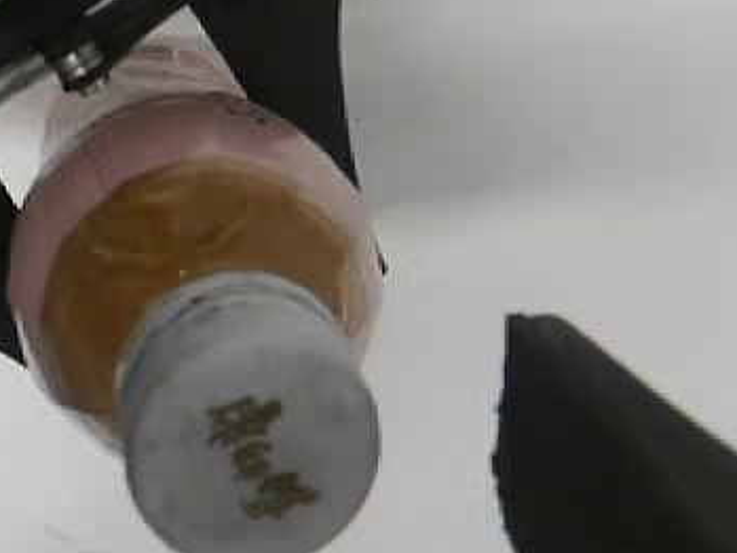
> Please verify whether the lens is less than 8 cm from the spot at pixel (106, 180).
Nope
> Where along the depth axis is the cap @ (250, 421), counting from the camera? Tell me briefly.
11.3 cm.
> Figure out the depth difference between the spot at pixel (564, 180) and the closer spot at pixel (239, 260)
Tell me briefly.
20.0 cm, approximately.
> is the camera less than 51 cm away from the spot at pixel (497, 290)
Yep
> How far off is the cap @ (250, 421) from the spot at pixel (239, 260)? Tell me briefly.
Somewhere around 4.2 cm.
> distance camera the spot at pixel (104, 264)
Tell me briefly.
14.9 cm.
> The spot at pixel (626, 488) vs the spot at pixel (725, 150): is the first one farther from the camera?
Nope
